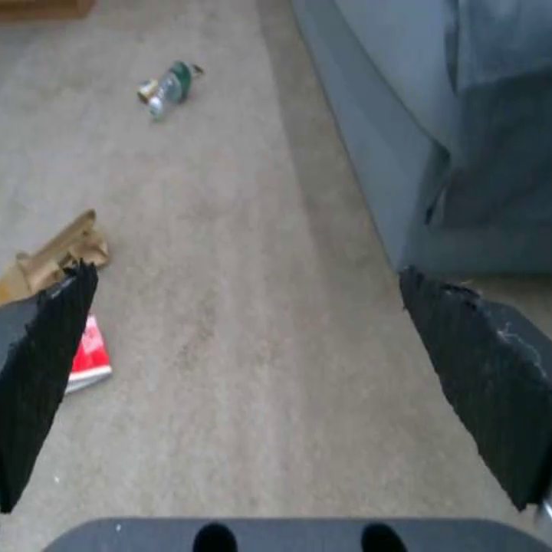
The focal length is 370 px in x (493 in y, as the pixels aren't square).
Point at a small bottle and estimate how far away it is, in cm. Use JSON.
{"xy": [174, 87], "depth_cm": 92.7}
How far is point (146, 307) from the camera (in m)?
0.562
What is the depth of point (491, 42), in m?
0.342
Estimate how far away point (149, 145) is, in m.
0.842
